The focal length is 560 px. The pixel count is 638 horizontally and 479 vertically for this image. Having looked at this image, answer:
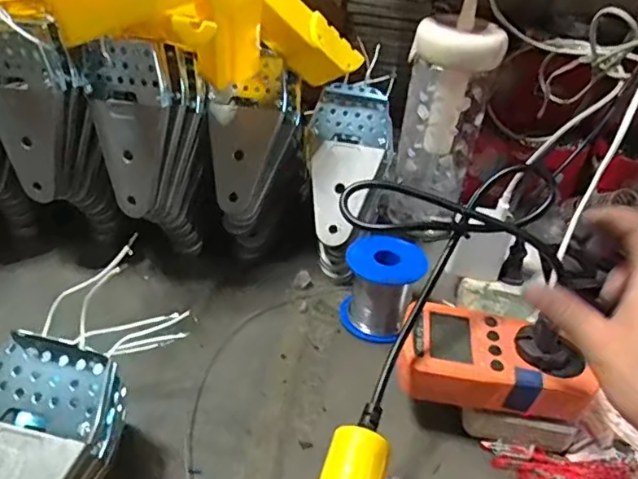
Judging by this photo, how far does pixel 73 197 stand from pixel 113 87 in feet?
0.379

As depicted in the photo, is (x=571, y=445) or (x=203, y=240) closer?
(x=571, y=445)

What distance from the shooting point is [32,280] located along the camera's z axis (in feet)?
1.651

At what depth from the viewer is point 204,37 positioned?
15.90 inches

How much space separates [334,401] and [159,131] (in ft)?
0.818

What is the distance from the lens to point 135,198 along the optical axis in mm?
468

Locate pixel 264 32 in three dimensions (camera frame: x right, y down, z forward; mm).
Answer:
(-50, -188, 508)

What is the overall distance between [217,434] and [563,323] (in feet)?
0.783

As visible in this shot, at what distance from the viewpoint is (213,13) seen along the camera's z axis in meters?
0.415

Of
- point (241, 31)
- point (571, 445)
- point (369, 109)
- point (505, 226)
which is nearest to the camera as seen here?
point (505, 226)

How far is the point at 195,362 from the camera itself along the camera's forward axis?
0.433 meters

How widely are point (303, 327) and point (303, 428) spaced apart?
0.334 feet

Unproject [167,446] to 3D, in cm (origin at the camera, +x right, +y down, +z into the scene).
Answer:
(-10.2, 13.9, 37.7)

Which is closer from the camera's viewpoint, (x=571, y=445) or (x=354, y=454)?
(x=354, y=454)

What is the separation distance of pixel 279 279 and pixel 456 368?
8.44 inches

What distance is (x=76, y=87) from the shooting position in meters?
0.450

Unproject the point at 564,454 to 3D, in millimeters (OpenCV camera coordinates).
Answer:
(173, 151, 390)

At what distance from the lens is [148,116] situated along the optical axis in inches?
17.30

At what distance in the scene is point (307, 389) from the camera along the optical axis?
42.4 cm

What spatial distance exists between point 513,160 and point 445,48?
0.607ft

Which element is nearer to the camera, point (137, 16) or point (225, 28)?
point (137, 16)

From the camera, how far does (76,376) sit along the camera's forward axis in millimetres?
308

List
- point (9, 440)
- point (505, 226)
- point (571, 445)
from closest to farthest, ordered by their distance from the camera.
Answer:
1. point (9, 440)
2. point (505, 226)
3. point (571, 445)
